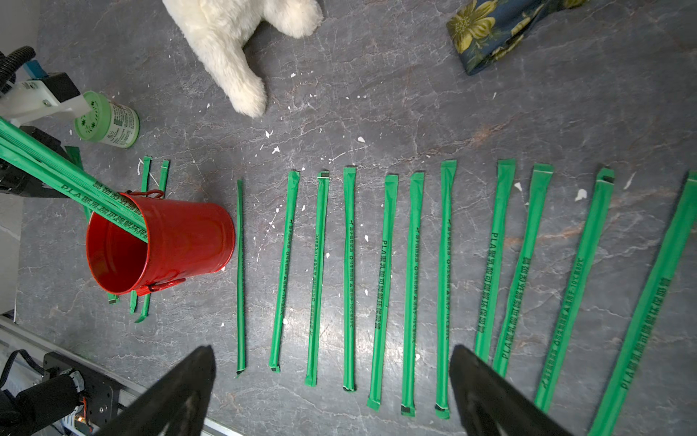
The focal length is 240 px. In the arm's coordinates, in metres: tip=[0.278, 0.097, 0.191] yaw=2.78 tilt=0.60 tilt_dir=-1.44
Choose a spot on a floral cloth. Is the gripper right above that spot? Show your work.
Floral cloth: at (501, 29)
Going straight down, the gripper lands at: (387, 279)
Offset right in the picture: about 0.105 m
Offset up in the picture: about 0.217 m
Picture right, in the arm's axes = (cos(yaw), sin(yaw)) = (cos(2.78), sin(2.78)) = (-0.935, 0.354)
Picture up, in the arm's axes = (-sin(yaw), cos(yaw)) = (-0.354, -0.935)
Move = offset right * picture right + offset up * picture up = 0.105 * (-0.935, 0.354) + 0.217 * (-0.354, -0.935) = (-0.175, -0.166) m
Goal = tip + move = (0.278, 0.097) + (-0.175, -0.166) = (0.103, -0.069) m
Length of the move = sqrt((-0.175)^2 + (-0.166)^2) = 0.241 m
Lined up (within 0.02 m)? 0.241 >= 0.02, so no
